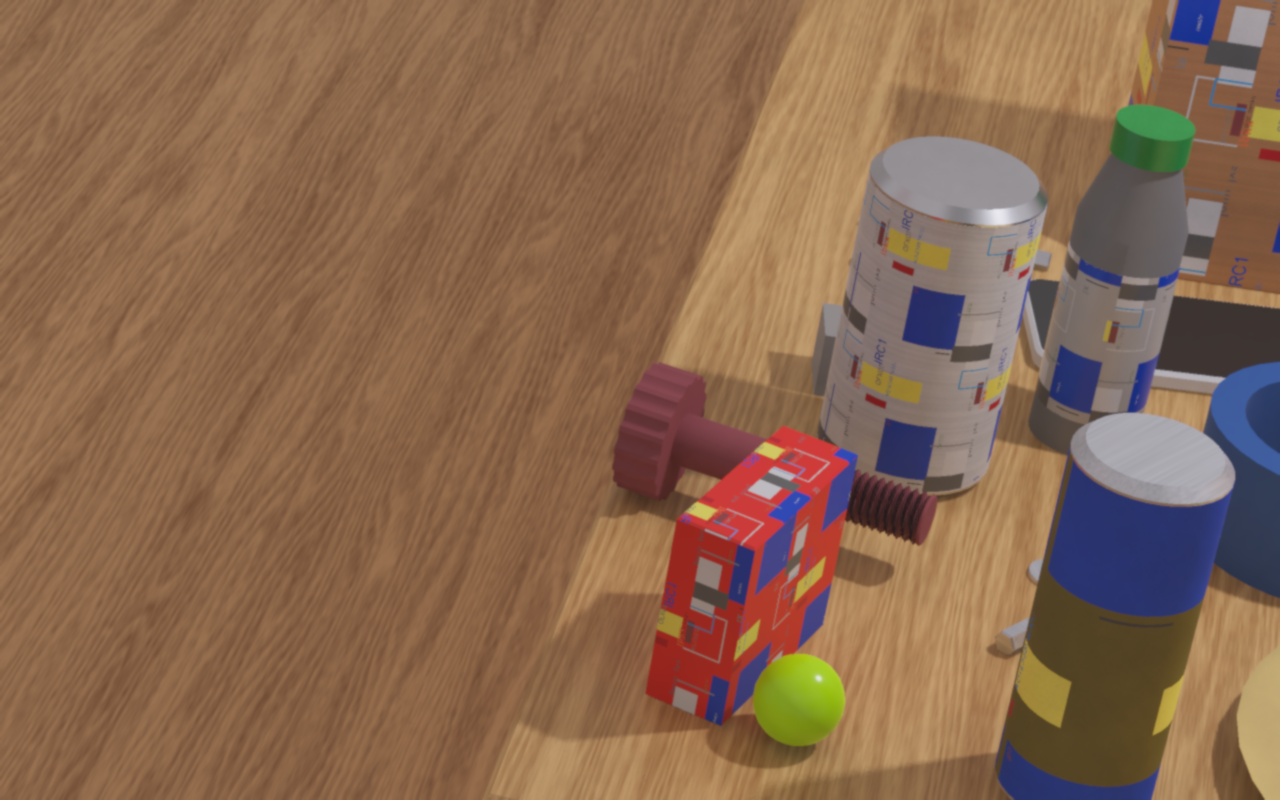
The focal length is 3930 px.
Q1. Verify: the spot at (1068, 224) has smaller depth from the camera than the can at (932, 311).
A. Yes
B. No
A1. B

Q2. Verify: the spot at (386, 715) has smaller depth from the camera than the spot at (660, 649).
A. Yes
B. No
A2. B

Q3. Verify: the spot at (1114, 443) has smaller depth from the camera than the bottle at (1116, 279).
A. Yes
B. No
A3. A

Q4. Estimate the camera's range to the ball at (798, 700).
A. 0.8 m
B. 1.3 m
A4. B

